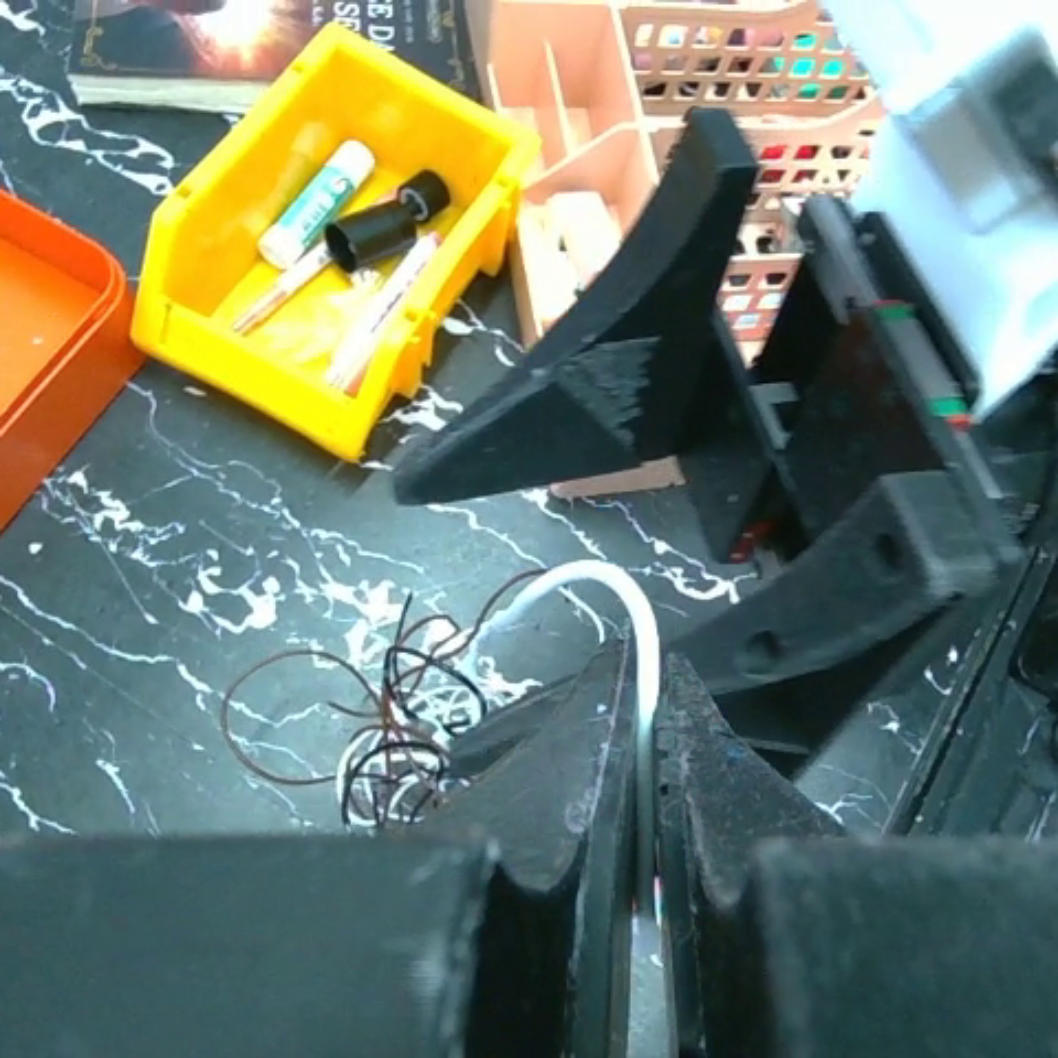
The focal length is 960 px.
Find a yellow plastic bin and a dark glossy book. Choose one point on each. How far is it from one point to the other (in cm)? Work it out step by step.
Yellow plastic bin: pixel (353, 93), depth ≈ 48.7 cm
Dark glossy book: pixel (164, 54), depth ≈ 51.2 cm
Gap across the image ≈ 11.7 cm
Depth gap = 51.2 - 48.7 = 2.5 cm
Distance = sqrt(gap across the image^2 + depth gap^2) = sqrt(11.7^2 + 2.5^2) = 12.0 cm
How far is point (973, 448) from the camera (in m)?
0.164
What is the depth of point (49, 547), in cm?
43.2
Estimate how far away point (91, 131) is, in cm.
50.1
